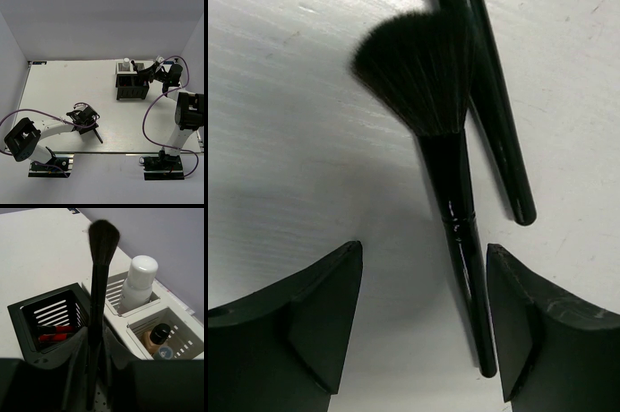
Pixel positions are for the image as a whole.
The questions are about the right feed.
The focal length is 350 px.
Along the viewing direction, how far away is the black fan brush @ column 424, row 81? 11.4 centimetres
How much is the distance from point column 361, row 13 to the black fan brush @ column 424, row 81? 2.9 centimetres
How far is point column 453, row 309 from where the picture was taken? 18.0 centimetres
